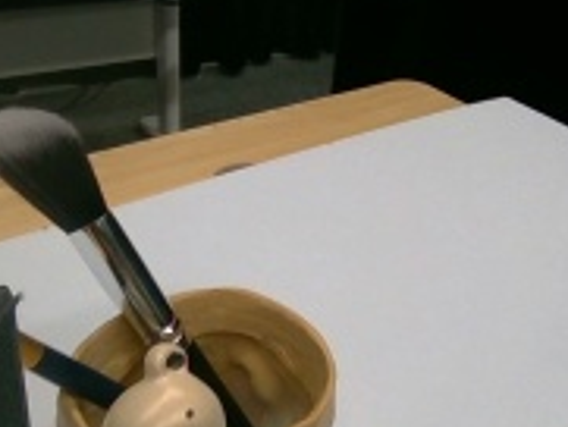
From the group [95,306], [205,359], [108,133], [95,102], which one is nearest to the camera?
[205,359]

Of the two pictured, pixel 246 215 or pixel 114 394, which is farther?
pixel 246 215

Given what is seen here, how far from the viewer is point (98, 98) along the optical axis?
2177mm

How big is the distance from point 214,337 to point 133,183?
247 millimetres

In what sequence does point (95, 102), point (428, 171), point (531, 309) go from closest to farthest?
1. point (531, 309)
2. point (428, 171)
3. point (95, 102)

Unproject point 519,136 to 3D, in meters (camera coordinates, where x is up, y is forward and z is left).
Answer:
(0.057, 0.518, -0.177)

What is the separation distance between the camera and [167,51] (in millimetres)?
1760

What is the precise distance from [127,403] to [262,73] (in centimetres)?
240.7

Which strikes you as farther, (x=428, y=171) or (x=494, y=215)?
(x=428, y=171)

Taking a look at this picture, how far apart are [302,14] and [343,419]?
90.35 inches

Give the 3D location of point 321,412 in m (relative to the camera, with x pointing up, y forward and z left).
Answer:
(-0.054, 0.180, -0.010)

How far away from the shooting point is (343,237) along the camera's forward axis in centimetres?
38.4

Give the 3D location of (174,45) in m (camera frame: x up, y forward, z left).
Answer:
(0.419, 1.766, 0.276)

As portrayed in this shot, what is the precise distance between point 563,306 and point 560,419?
0.265ft

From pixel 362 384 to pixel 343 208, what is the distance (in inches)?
5.56

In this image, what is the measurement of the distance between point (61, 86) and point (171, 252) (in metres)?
1.98

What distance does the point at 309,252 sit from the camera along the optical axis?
367mm

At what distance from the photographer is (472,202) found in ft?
1.40

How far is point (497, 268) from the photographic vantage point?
1.219 feet

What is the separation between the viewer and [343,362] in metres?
0.30

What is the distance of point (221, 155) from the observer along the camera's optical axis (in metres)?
0.49

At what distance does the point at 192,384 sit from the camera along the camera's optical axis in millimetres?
151

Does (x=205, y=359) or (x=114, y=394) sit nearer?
(x=114, y=394)
